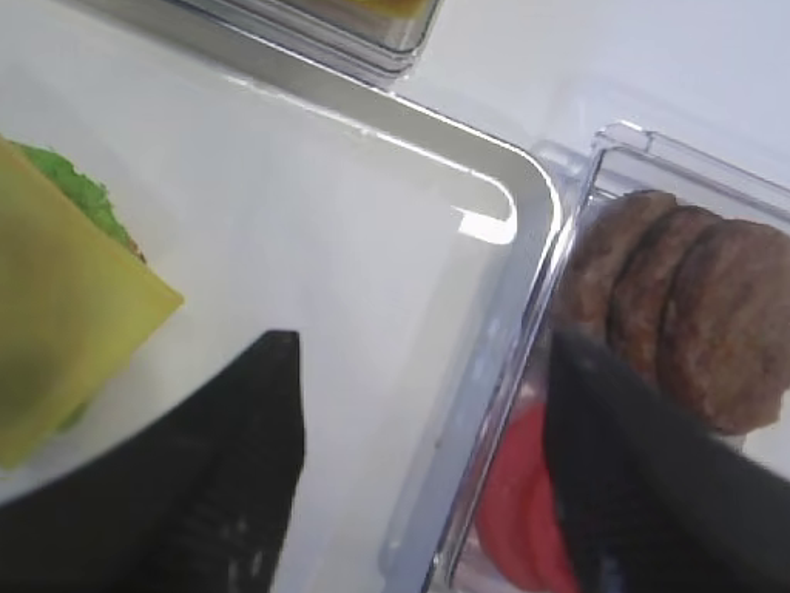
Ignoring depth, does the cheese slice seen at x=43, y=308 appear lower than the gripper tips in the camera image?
no
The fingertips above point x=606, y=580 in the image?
yes
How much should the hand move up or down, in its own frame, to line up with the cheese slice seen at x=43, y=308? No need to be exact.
down 5 centimetres
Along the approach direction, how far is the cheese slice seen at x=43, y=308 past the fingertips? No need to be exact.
14 centimetres
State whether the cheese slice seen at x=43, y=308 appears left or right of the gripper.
left
